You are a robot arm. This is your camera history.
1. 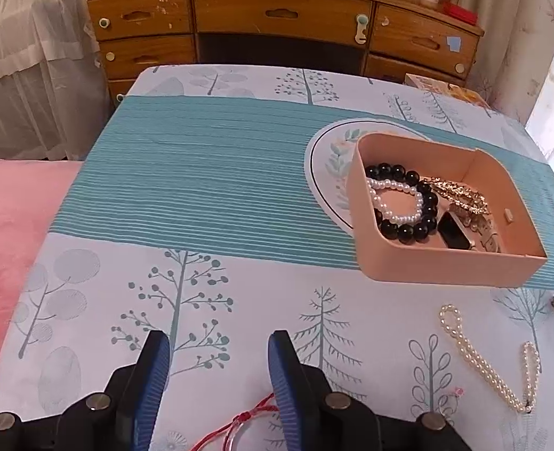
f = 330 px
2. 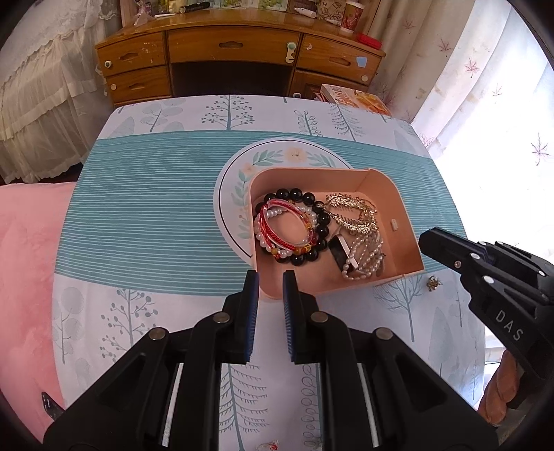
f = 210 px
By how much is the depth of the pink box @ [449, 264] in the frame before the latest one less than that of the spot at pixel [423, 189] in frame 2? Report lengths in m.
0.088 meters
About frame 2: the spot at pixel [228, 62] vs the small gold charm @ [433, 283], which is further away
The spot at pixel [228, 62]
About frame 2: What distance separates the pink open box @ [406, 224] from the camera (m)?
0.211 meters
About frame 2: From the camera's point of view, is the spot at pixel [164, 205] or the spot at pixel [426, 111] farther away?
The spot at pixel [426, 111]
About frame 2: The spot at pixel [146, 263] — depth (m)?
0.193 meters
